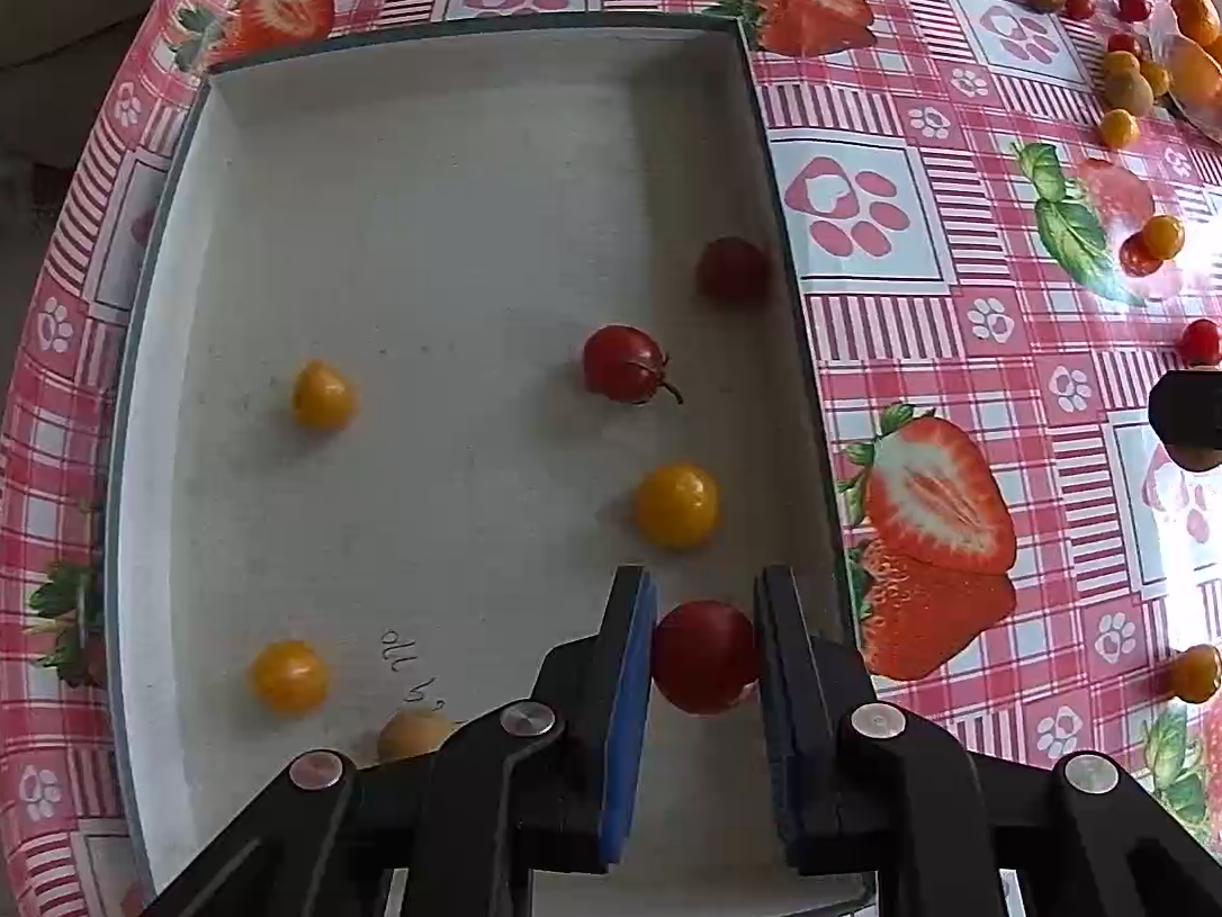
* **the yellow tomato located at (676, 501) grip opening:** 23 mm.
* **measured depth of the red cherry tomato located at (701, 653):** 114 mm.
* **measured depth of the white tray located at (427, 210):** 224 mm.
